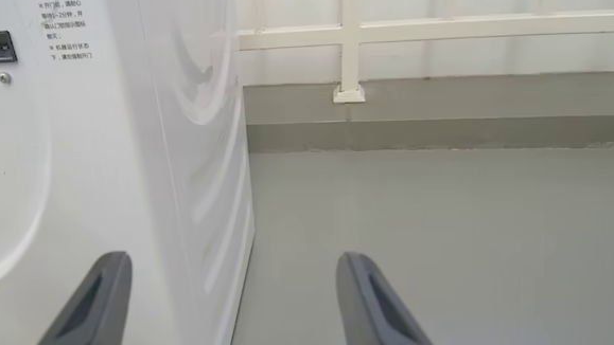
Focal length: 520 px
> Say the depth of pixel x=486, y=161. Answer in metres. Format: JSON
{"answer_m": 1.13}
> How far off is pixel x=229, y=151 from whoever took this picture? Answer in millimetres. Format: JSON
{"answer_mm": 658}
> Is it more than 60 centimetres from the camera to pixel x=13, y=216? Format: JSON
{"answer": false}
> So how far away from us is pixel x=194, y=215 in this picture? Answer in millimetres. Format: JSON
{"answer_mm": 486}
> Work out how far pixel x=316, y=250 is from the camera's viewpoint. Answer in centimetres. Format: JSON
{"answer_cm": 88}
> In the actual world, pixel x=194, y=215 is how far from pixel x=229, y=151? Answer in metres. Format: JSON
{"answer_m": 0.18}
